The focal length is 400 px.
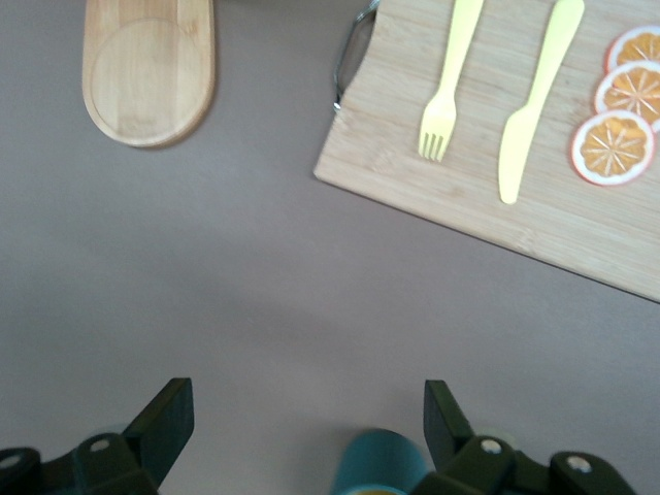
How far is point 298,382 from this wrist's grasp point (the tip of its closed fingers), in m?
0.207

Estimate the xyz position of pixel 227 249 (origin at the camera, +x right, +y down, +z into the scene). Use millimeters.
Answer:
(-100, -3, 379)

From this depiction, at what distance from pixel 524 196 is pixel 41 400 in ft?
1.633

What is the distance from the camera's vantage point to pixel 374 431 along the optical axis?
1.148 feet

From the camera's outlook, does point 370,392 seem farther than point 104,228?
No

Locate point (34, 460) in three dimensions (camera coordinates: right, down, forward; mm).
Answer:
(-74, 52, 99)

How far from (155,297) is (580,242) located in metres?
0.381

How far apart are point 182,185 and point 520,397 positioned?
0.362m

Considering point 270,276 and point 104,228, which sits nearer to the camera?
point 270,276

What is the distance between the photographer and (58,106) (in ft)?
1.359

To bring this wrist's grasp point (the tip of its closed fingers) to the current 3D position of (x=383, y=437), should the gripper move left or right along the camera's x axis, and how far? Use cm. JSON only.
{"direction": "right", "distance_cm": 5.2}

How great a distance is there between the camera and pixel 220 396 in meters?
0.373

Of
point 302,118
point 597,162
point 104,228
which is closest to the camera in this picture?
point 597,162

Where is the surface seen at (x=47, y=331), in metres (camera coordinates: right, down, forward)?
(-0.291, 0.081, 0.404)

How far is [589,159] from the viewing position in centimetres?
31.4

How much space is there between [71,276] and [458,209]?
38.1 centimetres

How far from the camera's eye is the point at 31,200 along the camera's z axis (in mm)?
414

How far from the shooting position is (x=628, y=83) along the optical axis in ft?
1.017

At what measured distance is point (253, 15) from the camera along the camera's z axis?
1.265 feet

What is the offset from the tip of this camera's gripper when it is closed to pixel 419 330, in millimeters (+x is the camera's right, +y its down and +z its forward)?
(85, 6, 184)

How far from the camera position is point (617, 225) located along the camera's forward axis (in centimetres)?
31.3

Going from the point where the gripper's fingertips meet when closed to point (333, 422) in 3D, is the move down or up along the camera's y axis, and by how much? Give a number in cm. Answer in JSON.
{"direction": "down", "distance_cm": 9.0}

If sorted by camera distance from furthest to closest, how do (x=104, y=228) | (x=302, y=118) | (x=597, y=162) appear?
(x=104, y=228) → (x=302, y=118) → (x=597, y=162)

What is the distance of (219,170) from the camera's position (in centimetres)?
38.3

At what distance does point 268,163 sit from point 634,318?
0.339m

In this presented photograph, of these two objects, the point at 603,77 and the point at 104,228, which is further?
the point at 104,228

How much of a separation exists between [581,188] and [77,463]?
1.171ft
